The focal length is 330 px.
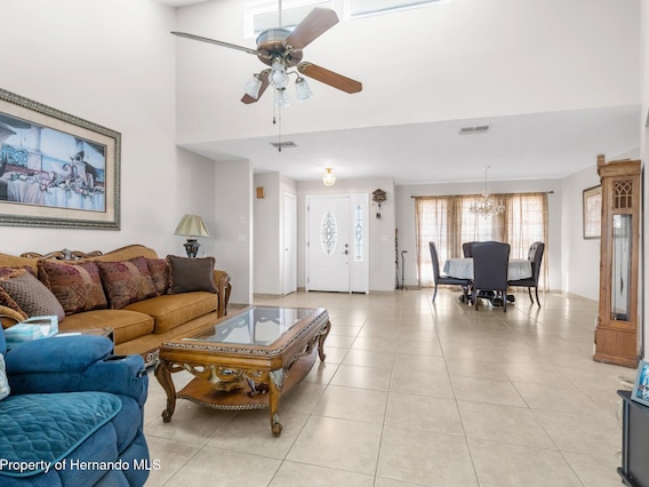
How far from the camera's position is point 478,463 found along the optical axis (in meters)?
1.58

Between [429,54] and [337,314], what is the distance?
3.52 m

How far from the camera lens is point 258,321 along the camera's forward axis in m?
2.49

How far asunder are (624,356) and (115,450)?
3.77 meters

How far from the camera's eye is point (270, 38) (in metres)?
2.09

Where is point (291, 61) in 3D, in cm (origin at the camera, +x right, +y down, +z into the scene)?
(-22, -124, 222)

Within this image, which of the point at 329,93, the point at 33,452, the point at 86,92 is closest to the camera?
the point at 33,452

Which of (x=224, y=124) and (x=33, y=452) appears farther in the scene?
(x=224, y=124)

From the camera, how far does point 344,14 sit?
12.9 ft

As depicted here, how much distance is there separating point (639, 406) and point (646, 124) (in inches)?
112

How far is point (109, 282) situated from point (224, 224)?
259cm

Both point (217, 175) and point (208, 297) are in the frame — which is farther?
point (217, 175)

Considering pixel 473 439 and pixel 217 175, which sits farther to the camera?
pixel 217 175

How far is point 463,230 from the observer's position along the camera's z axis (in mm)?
7348

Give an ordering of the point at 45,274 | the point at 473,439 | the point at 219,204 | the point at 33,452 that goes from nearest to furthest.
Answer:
the point at 33,452
the point at 473,439
the point at 45,274
the point at 219,204

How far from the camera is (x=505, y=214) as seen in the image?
7180 millimetres

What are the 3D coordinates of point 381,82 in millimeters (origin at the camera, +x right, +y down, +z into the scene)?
(658, -1880, 3829)

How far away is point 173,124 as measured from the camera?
4.44m

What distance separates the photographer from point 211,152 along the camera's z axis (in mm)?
4918

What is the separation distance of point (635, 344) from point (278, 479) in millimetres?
3227

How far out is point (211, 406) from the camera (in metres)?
1.87

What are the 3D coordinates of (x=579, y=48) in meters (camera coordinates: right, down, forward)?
(2.58, -1.97, 3.35)

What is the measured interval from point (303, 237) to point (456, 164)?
3.36m
